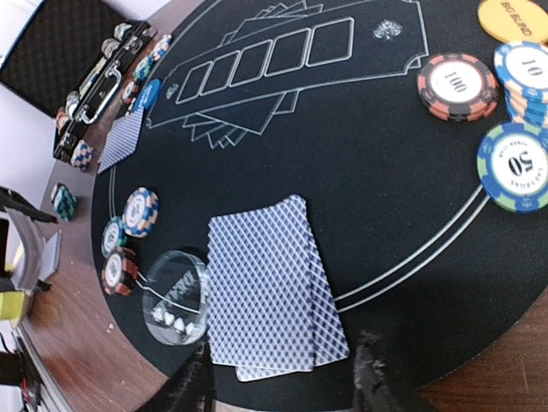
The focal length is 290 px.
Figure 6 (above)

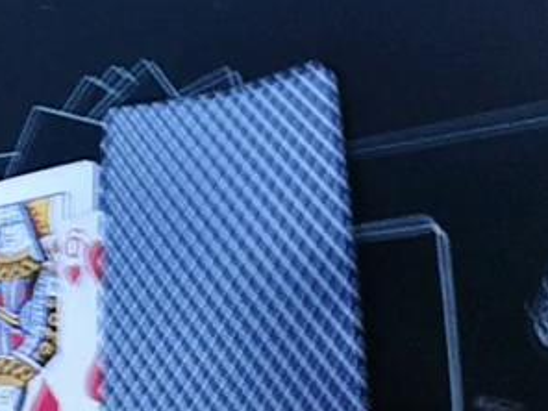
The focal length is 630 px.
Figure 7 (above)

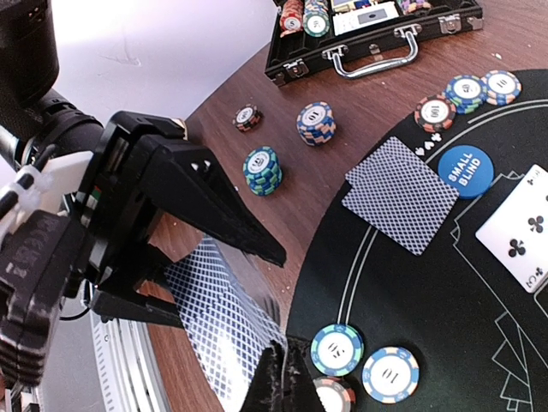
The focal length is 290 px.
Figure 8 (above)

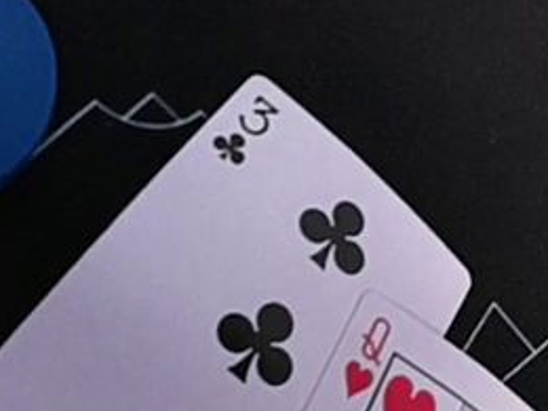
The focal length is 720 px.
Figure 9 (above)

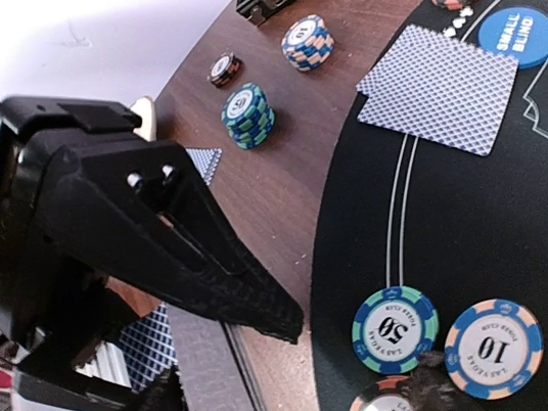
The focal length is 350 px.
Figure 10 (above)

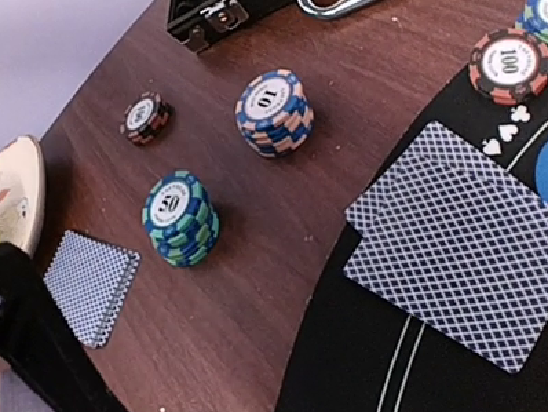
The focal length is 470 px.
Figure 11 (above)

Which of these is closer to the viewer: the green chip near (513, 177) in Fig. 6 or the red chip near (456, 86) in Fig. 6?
the green chip

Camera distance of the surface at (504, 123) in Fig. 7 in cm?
It's about 13.2 cm away.

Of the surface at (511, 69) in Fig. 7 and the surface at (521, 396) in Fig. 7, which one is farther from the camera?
Farther: the surface at (511, 69) in Fig. 7

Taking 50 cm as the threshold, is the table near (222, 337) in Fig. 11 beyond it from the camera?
nope

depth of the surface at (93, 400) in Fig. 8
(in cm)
Approximately 31.8 cm.

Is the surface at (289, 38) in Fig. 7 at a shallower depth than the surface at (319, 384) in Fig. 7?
nope

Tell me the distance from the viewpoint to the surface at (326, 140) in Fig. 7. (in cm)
I'd estimate 14.5 cm.

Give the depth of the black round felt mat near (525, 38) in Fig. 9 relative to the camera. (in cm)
Roughly 18.4 cm from the viewpoint.

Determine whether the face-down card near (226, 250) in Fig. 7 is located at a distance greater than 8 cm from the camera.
yep

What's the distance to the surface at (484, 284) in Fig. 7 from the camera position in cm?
Its depth is about 12.4 cm.

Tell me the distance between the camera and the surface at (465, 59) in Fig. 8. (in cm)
That's 24.7 cm.

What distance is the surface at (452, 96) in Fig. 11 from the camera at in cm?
I'd estimate 21.0 cm.

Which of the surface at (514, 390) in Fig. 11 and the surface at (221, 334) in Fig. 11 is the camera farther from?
My answer is the surface at (221, 334) in Fig. 11.

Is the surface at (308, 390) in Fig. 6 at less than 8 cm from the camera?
nope

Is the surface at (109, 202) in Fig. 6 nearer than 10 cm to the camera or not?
nope

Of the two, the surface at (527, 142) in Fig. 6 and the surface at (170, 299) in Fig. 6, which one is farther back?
The surface at (170, 299) in Fig. 6, I'd say.

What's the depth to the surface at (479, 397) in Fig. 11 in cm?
That's 14.9 cm.

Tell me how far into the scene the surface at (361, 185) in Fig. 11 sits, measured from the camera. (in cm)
Roughly 21.9 cm.

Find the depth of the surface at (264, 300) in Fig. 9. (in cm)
The camera is 12.3 cm from the surface at (264, 300) in Fig. 9.

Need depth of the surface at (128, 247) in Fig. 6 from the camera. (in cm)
Maybe 22.3 cm.

